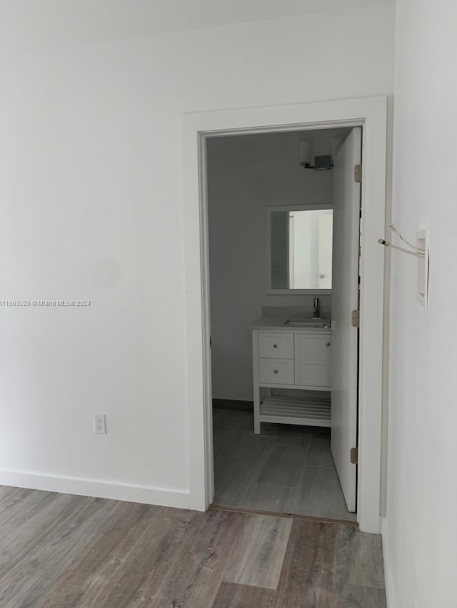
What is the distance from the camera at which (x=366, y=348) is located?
232cm

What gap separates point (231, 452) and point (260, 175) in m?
2.29

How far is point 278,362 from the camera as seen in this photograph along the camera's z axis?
12.1ft

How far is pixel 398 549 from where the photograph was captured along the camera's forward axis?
1.71 metres

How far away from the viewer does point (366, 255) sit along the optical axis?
7.51 feet

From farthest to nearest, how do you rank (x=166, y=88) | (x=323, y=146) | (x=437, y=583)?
(x=323, y=146) > (x=166, y=88) > (x=437, y=583)

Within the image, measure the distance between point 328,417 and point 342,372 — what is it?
3.18 feet

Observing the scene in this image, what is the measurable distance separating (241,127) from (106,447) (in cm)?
192

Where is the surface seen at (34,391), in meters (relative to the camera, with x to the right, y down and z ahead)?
(-1.17, 0.53, 2.90)

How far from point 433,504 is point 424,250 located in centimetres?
57

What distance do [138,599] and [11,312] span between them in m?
1.74

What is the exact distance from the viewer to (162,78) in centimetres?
244

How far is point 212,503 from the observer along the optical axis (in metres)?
2.71

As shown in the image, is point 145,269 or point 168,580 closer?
point 168,580

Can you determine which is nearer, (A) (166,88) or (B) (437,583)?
(B) (437,583)

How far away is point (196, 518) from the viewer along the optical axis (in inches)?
101

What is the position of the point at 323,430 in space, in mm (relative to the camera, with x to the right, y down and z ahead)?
(760, 1011, 3833)

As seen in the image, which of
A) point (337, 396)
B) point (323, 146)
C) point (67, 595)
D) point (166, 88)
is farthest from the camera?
point (323, 146)

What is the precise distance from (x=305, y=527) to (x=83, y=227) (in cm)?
198

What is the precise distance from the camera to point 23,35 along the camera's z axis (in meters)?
2.44

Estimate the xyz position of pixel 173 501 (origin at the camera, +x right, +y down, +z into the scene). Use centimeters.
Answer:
(-30, 110, 268)

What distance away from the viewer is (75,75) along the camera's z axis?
2.57 m
